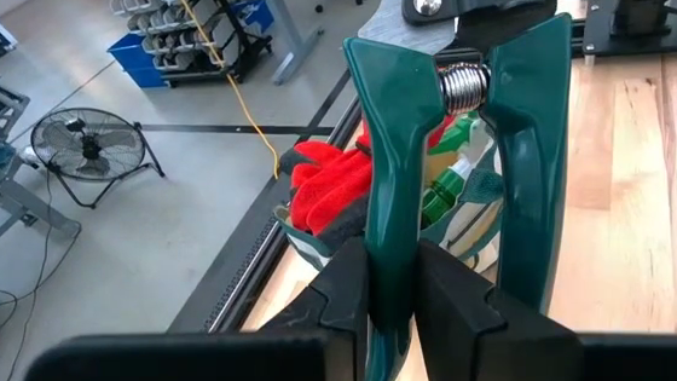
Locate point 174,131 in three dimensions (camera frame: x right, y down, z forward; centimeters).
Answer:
(-115.5, -41.9, 280.9)

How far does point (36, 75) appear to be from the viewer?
13.944 ft

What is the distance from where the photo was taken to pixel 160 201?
228.8cm

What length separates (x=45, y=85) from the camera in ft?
13.208

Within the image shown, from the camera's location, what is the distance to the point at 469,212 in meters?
0.263

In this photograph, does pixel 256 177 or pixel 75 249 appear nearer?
pixel 256 177

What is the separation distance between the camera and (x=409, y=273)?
9.4cm

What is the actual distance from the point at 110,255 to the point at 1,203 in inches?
29.35

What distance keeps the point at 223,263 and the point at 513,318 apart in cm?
181.6

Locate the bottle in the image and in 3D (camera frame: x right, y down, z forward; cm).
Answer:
[449,188], at (7.9, -0.2, 27.7)

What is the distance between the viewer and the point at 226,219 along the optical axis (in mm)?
1961

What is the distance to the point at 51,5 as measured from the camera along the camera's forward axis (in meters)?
5.204

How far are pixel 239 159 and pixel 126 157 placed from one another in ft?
2.519

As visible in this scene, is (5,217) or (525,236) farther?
(5,217)

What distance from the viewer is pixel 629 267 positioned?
1.074 feet

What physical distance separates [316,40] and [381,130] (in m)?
3.107

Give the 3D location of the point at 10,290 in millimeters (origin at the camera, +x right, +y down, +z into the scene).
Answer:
(-1810, 554, 2218)

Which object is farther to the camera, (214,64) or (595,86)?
(214,64)
